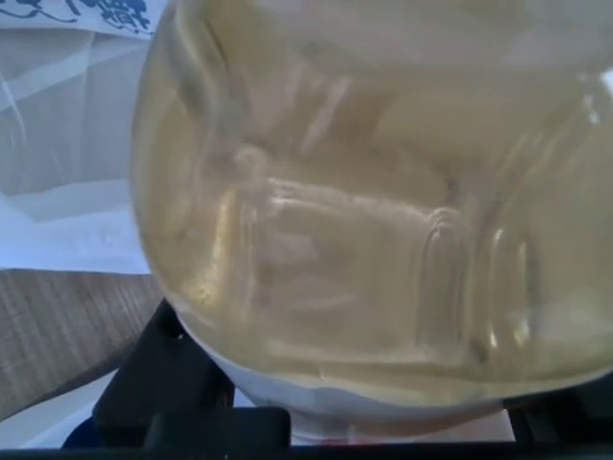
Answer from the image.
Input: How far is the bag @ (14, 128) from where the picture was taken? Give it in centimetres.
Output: 19.3 centimetres.
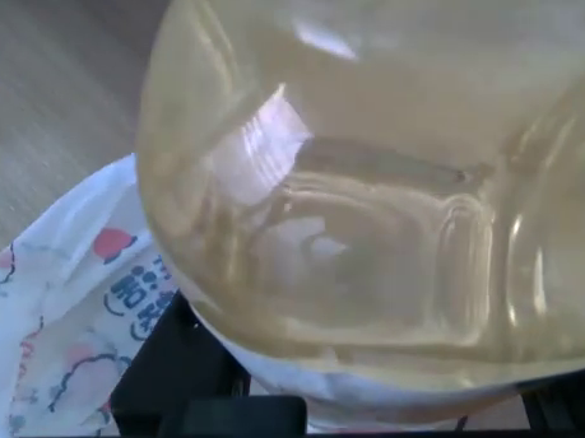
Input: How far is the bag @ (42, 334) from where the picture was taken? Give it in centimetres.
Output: 28.9 centimetres.
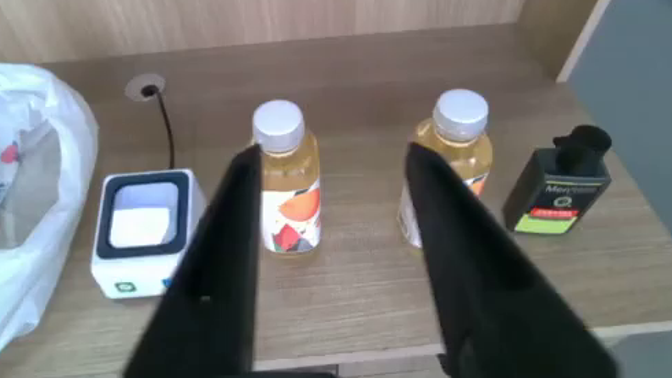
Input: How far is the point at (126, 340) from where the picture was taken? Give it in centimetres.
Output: 40.8 centimetres.
